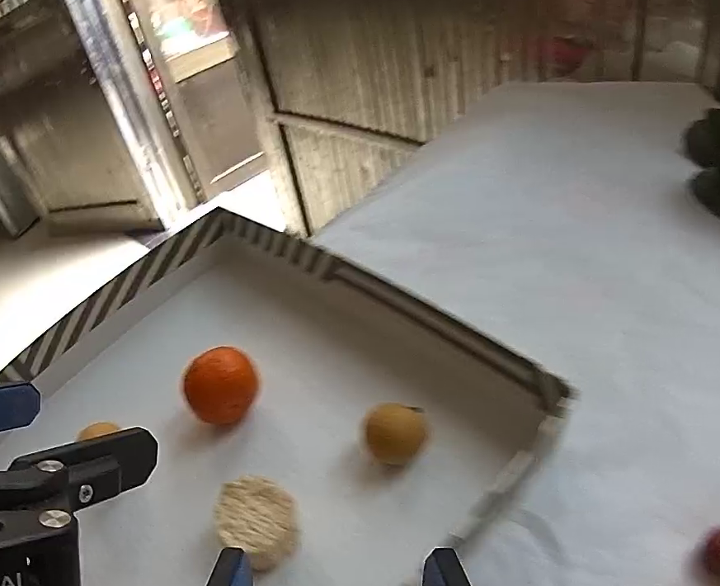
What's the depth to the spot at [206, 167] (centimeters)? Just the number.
197.6

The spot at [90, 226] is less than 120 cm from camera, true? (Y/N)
N

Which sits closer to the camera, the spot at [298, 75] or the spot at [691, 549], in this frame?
spot at [691, 549]

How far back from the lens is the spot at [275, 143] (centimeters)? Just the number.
115.4

